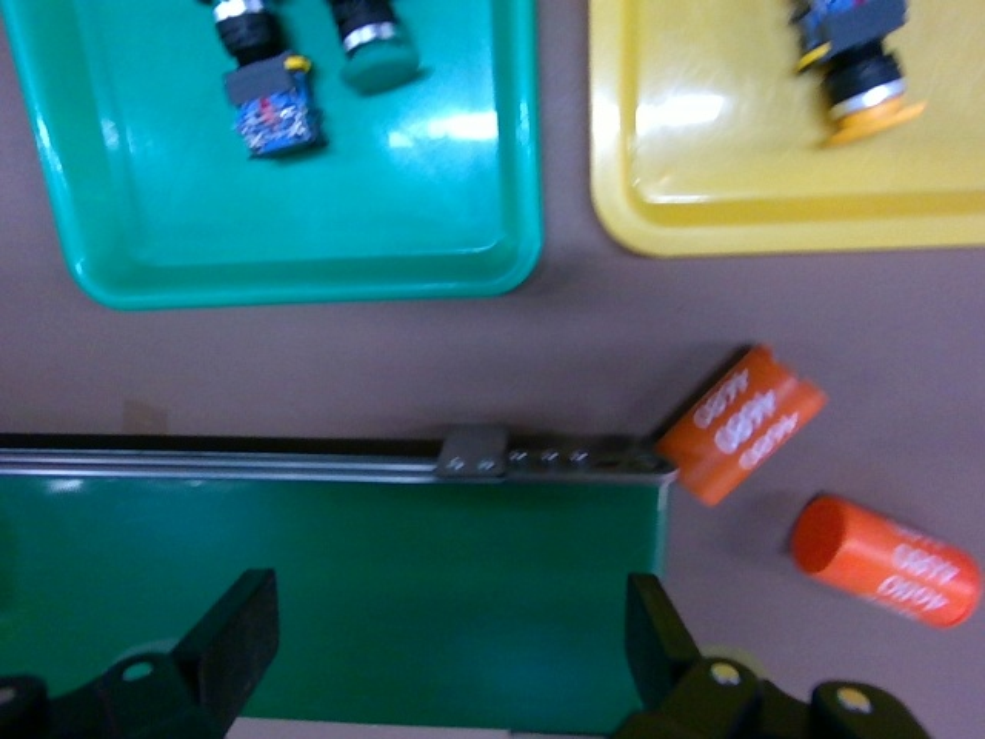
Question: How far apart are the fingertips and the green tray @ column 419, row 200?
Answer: 22 centimetres from the fingertips.

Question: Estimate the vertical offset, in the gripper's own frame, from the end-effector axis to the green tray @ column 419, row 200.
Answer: The up/down move of the end effector in its own frame that lines it up with the green tray @ column 419, row 200 is 13 centimetres up.

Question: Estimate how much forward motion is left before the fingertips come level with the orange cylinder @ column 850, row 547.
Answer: Roughly 14 centimetres ahead of the tips.

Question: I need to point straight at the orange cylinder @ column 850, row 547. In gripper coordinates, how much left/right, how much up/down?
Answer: To line the gripper up with the orange cylinder @ column 850, row 547 in its own frame, it should move 20 centimetres right and 5 centimetres down.

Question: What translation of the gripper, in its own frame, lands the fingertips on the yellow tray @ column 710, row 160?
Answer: You'd move 12 centimetres right, 15 centimetres up and 15 centimetres forward.

